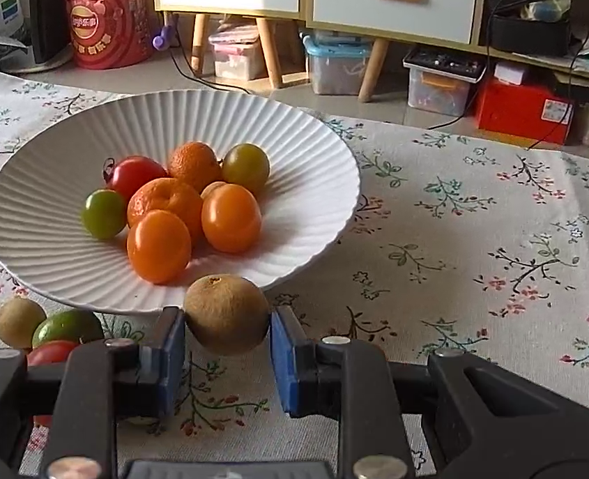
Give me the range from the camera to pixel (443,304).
The camera is 26.7 cm from pixel (443,304).
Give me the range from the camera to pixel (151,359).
The camera is 9.9 cm from pixel (151,359).
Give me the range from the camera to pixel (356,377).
The camera is 8.5 cm from pixel (356,377).
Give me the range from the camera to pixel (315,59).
The camera is 120.4 cm from pixel (315,59).
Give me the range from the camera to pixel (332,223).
The camera is 25.3 cm from pixel (332,223).
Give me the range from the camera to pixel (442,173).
The camera is 36.3 cm from pixel (442,173).
